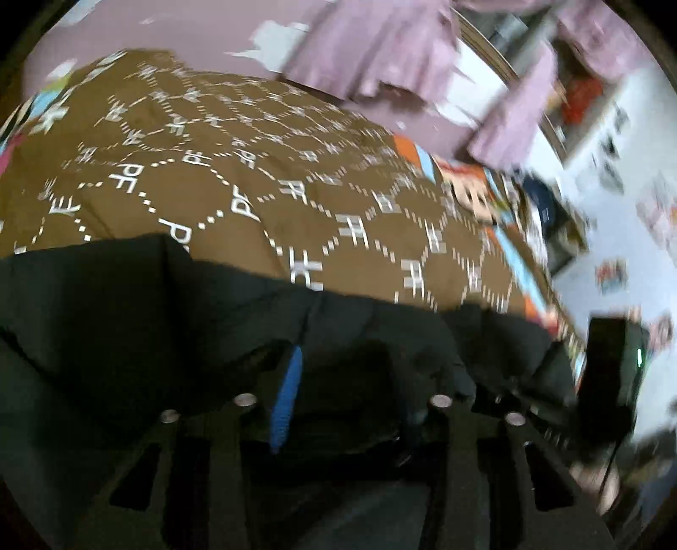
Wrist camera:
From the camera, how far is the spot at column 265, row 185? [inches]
8.8 inches

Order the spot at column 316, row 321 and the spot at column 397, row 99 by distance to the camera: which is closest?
the spot at column 316, row 321

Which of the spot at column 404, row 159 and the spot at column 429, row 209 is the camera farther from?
the spot at column 404, row 159

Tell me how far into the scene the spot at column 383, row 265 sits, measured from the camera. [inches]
8.9 inches

